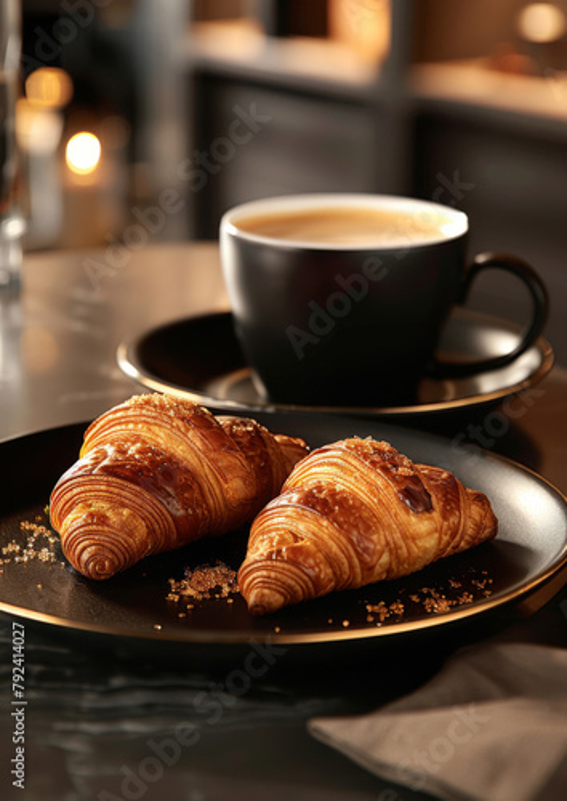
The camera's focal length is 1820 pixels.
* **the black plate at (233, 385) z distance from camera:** 26.0 in
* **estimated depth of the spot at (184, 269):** 32.5 in
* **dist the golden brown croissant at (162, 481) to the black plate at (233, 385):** 6.2 in
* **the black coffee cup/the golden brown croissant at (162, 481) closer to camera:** the golden brown croissant
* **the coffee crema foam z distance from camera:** 27.0 in
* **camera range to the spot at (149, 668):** 18.3 in
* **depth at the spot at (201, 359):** 26.6 in
